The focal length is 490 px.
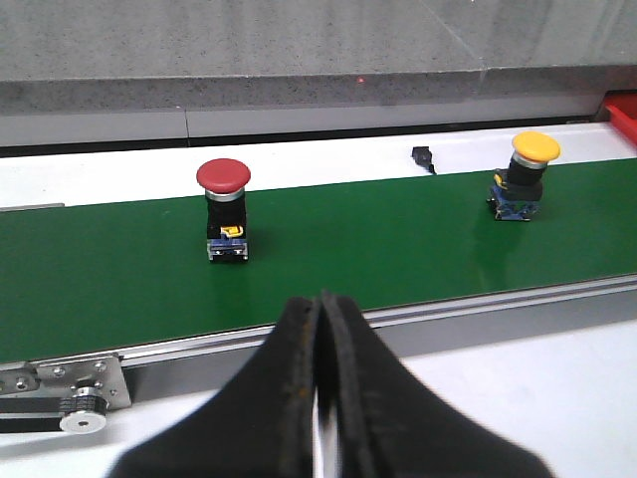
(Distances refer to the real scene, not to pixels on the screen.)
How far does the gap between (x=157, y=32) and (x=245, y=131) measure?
0.170m

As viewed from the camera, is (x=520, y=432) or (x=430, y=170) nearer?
(x=520, y=432)

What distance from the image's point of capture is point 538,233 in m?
0.430

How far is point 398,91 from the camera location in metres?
0.614

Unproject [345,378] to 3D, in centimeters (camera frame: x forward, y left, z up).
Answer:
(8.1, -0.4, -2.7)

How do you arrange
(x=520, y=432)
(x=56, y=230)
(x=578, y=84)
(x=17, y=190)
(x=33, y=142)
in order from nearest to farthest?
(x=520, y=432) → (x=56, y=230) → (x=17, y=190) → (x=33, y=142) → (x=578, y=84)

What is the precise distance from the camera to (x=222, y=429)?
0.064m

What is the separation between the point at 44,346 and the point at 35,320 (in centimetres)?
2.4

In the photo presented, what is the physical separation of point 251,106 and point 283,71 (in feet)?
0.183

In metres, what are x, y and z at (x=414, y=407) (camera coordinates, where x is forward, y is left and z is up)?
(0.071, -0.014, -0.027)

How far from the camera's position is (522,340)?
1.411ft

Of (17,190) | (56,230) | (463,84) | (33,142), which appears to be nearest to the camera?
(56,230)

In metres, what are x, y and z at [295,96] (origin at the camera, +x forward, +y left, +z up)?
(0.589, 0.029, 0.146)

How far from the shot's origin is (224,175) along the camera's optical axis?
1.135 ft

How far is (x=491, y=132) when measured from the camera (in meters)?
0.691

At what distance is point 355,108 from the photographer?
24.70 inches

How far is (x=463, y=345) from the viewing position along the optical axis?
424 mm

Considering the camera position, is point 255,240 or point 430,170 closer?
point 255,240

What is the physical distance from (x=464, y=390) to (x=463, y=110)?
401mm

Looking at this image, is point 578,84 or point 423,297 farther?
point 578,84

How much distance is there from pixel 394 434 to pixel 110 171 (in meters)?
0.565

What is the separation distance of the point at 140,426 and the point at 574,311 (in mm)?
383

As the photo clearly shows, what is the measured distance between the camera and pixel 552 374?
1.334ft
